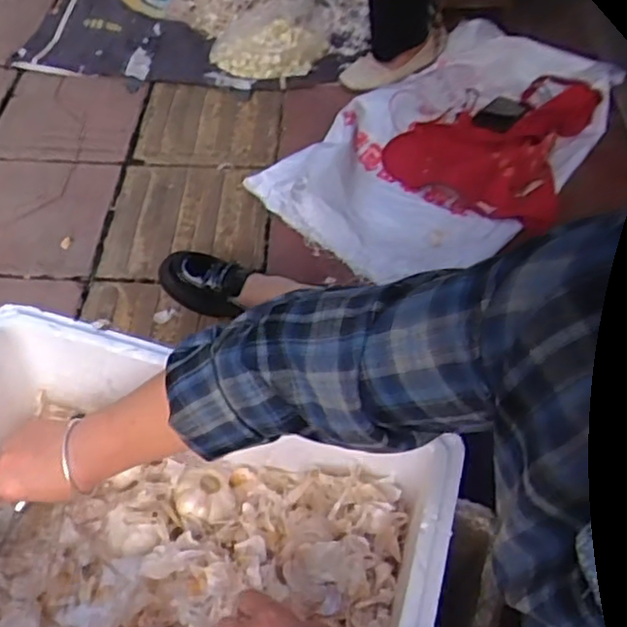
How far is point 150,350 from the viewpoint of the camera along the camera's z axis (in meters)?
0.585

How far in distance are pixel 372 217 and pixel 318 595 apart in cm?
83.1

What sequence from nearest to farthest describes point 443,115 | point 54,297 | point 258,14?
1. point 54,297
2. point 443,115
3. point 258,14

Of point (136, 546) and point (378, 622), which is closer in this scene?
point (378, 622)

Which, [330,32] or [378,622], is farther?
[330,32]

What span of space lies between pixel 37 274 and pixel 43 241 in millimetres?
81

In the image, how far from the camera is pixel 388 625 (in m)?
0.503

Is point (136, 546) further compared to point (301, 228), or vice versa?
point (301, 228)

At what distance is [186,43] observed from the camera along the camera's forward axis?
1.620m

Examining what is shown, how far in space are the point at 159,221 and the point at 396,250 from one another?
0.451 meters

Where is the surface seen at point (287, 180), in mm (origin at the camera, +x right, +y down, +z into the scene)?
(-49, -254, 1256)

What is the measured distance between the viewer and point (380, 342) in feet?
1.223

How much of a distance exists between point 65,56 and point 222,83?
15.62 inches

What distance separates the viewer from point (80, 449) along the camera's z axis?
52.9cm

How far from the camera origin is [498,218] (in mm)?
1269

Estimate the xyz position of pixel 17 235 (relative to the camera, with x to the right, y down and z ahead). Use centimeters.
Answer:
(-54.8, -14.5, 122.1)

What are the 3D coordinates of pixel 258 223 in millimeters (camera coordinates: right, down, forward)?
(-106, -173, 1268)

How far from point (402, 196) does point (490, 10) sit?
28.24 inches

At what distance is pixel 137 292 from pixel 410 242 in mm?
501

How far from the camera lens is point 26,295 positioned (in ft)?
3.728

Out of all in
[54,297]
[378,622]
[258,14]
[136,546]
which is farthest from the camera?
[258,14]

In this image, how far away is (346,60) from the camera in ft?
5.340

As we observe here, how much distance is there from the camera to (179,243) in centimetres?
122.3
